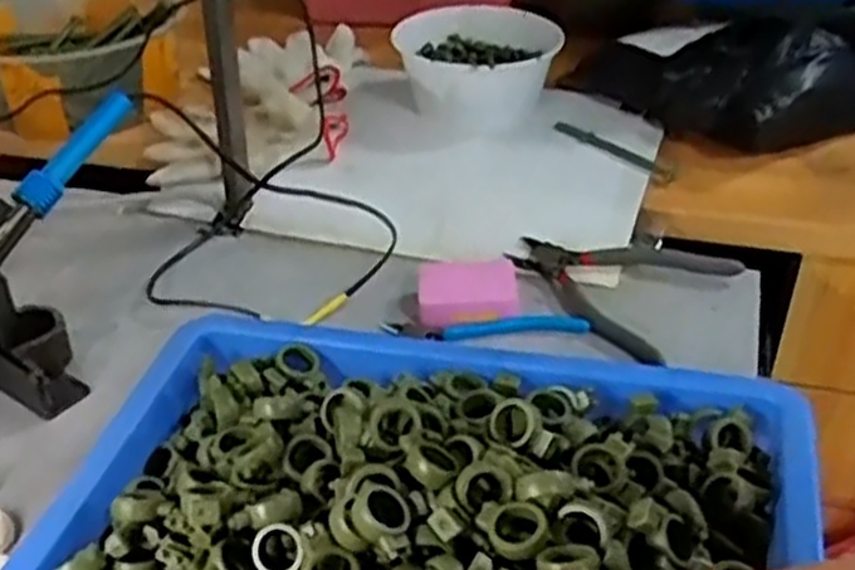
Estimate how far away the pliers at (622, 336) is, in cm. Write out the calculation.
Opposite edges: (522, 238), (736, 275)
True span across the line of sight ~ 17.2 cm
Span in the image = sqrt((736 - 522)**2 + (275 - 238)**2) = 217 px
Focal length ~ 940 px
Distance from the camera = focal length * true span / span in the image = 940 * 17.2 / 217 = 74.5 cm
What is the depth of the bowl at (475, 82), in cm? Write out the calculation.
Opposite edges: (390, 42), (565, 42)
True span across the line of sight ~ 18.4 cm
Span in the image = 565 - 390 = 175 px
Distance from the camera = focal length * true span / span in the image = 940 * 18.4 / 175 = 98.8 cm
